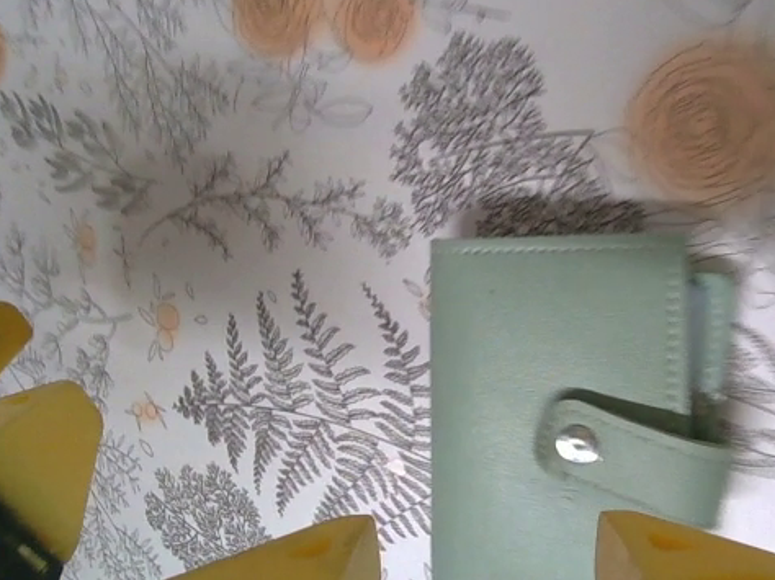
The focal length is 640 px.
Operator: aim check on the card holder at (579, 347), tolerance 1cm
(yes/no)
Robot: No.
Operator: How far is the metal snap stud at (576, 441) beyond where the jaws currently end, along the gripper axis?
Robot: Around 6.1cm to go.
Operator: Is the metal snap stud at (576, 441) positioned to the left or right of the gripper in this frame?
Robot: Right!
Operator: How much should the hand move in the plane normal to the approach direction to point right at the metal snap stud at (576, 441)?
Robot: You'd move 2.3cm right and 2.9cm down.
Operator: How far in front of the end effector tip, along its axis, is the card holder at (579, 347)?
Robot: About 7.1cm.
